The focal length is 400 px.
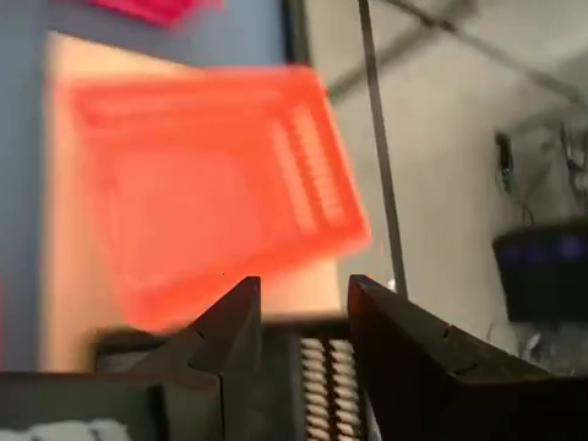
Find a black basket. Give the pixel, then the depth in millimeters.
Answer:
(281, 387), 250 millimeters

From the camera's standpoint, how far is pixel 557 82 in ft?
9.342

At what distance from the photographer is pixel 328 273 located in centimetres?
29.3

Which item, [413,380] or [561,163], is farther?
[561,163]

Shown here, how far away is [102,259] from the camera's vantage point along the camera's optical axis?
0.208 meters

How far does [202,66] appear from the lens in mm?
317

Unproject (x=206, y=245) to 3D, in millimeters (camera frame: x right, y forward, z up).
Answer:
(-55, 243, -16)

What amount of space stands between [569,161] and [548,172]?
11.0 centimetres

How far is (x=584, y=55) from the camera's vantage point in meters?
3.198

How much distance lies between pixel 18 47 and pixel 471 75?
7.688 ft

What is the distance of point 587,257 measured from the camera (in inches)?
75.57

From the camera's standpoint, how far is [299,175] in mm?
266

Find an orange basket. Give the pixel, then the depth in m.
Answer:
(214, 184), 0.253 m

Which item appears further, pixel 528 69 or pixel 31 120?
pixel 528 69

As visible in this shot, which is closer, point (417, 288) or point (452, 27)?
point (417, 288)

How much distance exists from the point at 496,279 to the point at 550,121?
1001 millimetres

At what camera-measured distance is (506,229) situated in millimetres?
2113

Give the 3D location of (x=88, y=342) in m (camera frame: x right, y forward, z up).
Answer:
(-0.107, 0.198, -0.064)

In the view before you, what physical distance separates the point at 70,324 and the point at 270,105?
174 millimetres
